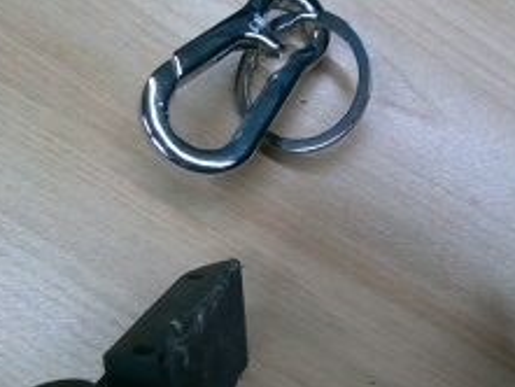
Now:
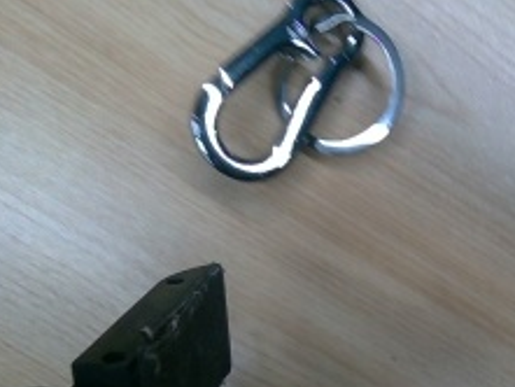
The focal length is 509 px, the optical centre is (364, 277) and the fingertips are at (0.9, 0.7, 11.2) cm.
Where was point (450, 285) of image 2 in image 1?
[432, 296]
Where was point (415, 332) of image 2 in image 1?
[395, 350]
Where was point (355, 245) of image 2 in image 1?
[324, 254]
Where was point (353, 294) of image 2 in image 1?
[323, 308]
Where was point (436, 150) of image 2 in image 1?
[408, 151]
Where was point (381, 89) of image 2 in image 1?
[346, 90]
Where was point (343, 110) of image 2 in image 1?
[307, 111]
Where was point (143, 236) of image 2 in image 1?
[86, 245]
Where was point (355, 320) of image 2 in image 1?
[325, 338]
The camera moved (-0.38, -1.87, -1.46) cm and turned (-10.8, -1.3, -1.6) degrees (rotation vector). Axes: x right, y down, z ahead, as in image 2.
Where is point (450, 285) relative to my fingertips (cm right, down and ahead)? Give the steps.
In image 1: (432, 296)
Lens distortion: small
With the camera's turn undone = (432, 296) rotated by (10.8, 1.3, 1.6) degrees = (445, 201)
Shift in y = 201 - 285 = -84 px
Pixels from centre = 201 - 277 = -76 px
Depth = (focal length * move down - pixels from centre * move ahead) / shift = (509 * (-1.87) - (-76) * (-1.46)) / (-84) = (-951.83 - 110.96) / (-84) = -1062.79 / (-84) = 12.7 cm
Right of the camera = (x - centre x) * depth / focal length = (450 - 364) * 12.7 / 509 = 2.1 cm
Down from the camera = (y - centre y) * depth / focal length = (285 - 277) * 12.7 / 509 = 0.2 cm
Offset = (right, down, depth) - fingertips = (2.1, 0.2, 12.7) - (0.9, 0.7, 11.2) = (1.2, -0.5, 1.5) cm
Between the fingers? maybe
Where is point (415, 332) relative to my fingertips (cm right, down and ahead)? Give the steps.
In image 1: (395, 350)
Lens distortion: small
With the camera's turn undone = (395, 350) rotated by (10.8, 1.3, 1.6) degrees = (406, 255)
Shift in y = 255 - 332 = -77 px
Pixels from centre = 255 - 277 = -22 px
Depth = (focal length * move down - pixels from centre * move ahead) / shift = (509 * (-1.87) - (-22) * (-1.46)) / (-77) = (-951.83 - 32.12) / (-77) = -983.95 / (-77) = 12.8 cm
Right of the camera = (x - centre x) * depth / focal length = (415 - 364) * 12.8 / 509 = 1.3 cm
Down from the camera = (y - centre y) * depth / focal length = (332 - 277) * 12.8 / 509 = 1.4 cm
Offset = (right, down, depth) - fingertips = (1.3, 1.4, 12.8) - (0.9, 0.7, 11.2) = (0.4, 0.7, 1.6) cm
Between the fingers? maybe
